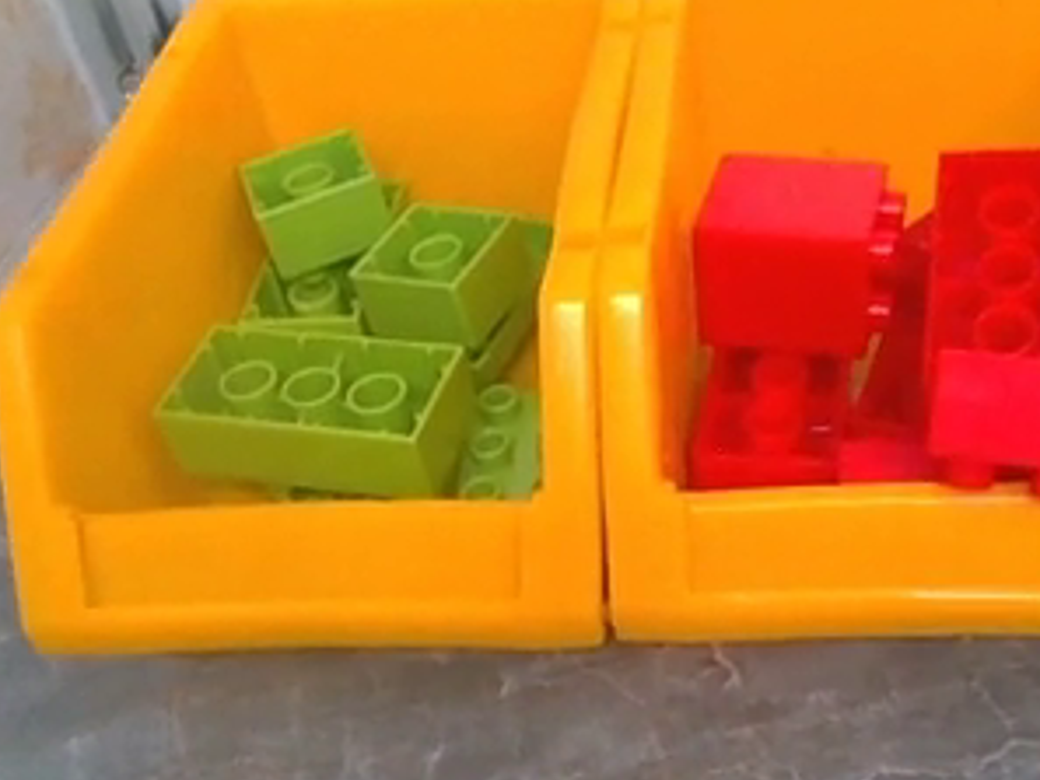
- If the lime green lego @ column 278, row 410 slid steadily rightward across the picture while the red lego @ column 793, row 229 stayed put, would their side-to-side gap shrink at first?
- yes
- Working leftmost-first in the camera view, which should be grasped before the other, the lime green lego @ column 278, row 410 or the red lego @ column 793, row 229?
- the lime green lego
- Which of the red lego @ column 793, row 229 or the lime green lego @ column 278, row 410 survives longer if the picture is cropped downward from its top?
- the lime green lego
